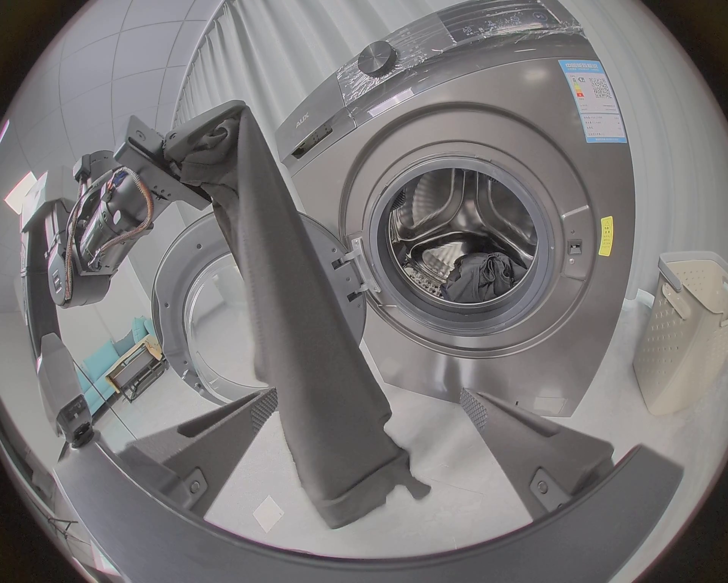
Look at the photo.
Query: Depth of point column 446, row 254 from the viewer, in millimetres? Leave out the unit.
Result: 618
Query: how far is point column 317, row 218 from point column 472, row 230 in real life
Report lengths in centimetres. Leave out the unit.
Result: 42.7
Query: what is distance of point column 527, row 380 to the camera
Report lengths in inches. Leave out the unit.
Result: 13.0
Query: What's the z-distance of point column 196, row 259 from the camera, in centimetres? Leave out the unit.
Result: 27.9
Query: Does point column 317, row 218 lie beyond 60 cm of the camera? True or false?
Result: False.
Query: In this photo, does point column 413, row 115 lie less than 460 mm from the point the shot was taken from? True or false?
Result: True.
